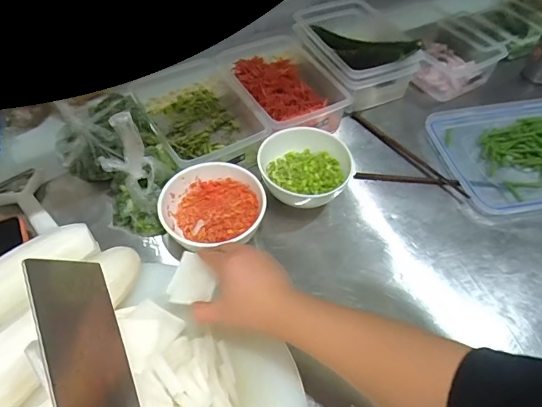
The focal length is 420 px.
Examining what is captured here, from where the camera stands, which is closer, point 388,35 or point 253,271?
point 253,271

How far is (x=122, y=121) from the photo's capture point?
473 mm

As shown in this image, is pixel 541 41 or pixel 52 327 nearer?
pixel 52 327

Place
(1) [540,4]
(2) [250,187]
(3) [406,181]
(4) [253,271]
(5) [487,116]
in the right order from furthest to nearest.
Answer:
1. (1) [540,4]
2. (5) [487,116]
3. (3) [406,181]
4. (2) [250,187]
5. (4) [253,271]

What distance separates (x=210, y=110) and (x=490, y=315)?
1.795 feet

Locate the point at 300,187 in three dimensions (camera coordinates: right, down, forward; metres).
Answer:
(0.042, -0.023, 0.594)

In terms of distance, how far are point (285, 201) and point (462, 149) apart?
1.096 ft

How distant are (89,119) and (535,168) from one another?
2.341 feet

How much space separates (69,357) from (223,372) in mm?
210

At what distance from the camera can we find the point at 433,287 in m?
0.576

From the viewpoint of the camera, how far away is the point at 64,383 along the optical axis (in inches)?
10.05

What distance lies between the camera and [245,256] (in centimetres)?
42.4

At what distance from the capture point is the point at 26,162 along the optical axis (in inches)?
28.27

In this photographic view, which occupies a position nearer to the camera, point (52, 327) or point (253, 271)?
point (52, 327)

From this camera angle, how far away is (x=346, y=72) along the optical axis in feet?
2.315

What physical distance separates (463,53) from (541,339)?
2.002 feet

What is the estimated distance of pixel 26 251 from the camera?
1.655 ft

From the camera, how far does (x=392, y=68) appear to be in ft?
2.379

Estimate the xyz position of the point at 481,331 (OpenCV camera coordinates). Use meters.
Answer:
(0.274, 0.167, 0.546)

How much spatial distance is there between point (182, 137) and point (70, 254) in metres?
0.286

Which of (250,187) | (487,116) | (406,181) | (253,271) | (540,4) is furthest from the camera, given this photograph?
(540,4)

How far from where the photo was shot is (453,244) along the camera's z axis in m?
0.599

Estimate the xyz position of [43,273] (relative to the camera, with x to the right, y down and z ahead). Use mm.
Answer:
(-148, 46, 272)
